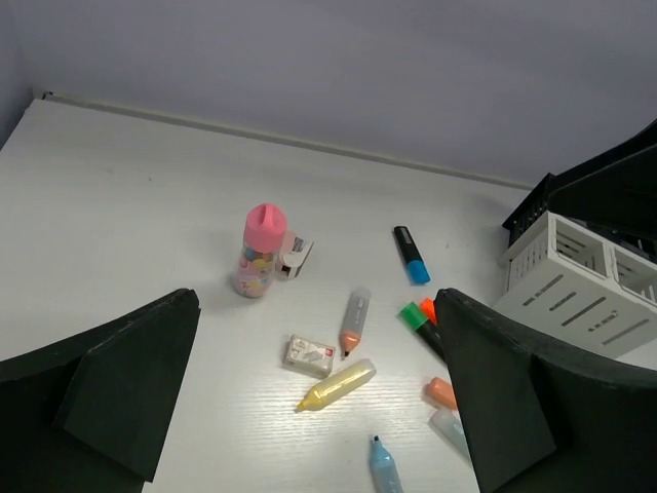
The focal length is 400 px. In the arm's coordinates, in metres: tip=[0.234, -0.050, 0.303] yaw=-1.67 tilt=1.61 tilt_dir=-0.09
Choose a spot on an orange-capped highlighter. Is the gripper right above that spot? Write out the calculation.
Orange-capped highlighter: at (438, 389)
Going straight down, the gripper lands at: (231, 478)
Error right in the image ≈ 0.221 m
Error up in the image ≈ 0.103 m
Image right, in the arm's axes = (cos(yaw), sin(yaw)) = (cos(-1.67), sin(-1.67)) = (-0.099, -0.995)
Image up, in the arm's axes = (-sin(yaw), cos(yaw)) = (0.995, -0.099)
Move = error right · image right + error up · image up = 0.221 · (-0.099, -0.995) + 0.103 · (0.995, -0.099) = (0.081, -0.230) m
New position = tip + move = (0.234, -0.050) + (0.081, -0.230) = (0.315, -0.280) m
Length of the move = √(0.081² + (-0.230)²) = 0.244 m
Lined up (within 0.02 m)? 0.244 ≥ 0.02, so no
